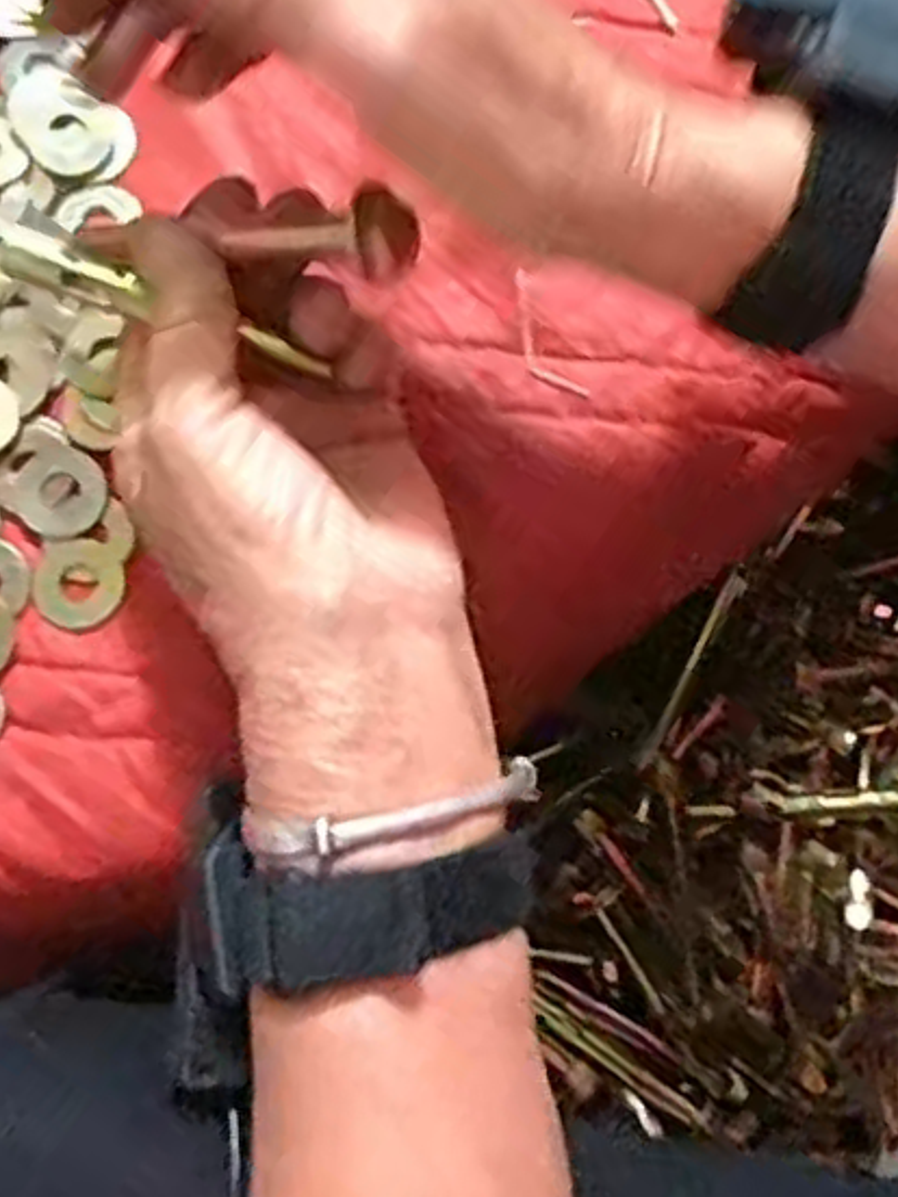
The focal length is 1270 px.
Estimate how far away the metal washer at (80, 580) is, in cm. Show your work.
Edge pixels: (32, 585), (127, 585)
Real size ≈ 2.6 cm
Size in the image = 127 - 32 = 95 px
Distance = focal length × real size / size in the image = 1270 × 2.6 / 95 = 34.8 cm
